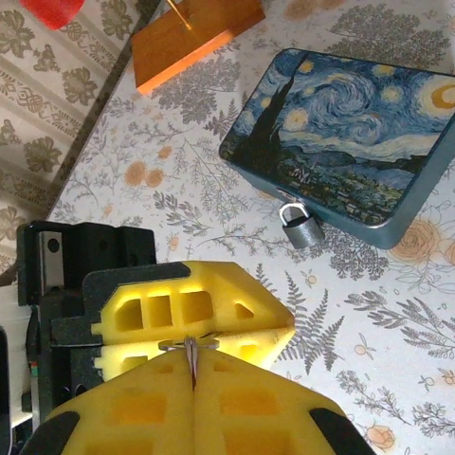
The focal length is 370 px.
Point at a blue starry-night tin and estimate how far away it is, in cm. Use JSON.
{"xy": [351, 137], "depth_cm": 29.8}
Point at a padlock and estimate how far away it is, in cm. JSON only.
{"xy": [302, 229], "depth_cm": 34.9}
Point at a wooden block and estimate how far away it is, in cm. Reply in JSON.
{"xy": [165, 47], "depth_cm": 56.5}
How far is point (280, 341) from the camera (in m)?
0.12
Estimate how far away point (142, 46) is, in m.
0.60
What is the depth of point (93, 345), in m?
0.13
